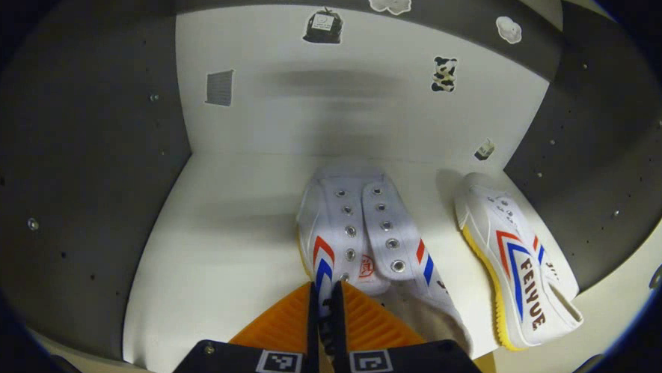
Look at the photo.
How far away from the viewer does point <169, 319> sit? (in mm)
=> 108
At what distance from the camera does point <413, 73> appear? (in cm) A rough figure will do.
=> 21
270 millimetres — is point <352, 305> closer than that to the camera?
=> Yes.
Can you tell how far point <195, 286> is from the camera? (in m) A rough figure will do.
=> 0.13
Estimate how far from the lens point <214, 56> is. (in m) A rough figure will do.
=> 0.17
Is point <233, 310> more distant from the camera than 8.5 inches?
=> No.
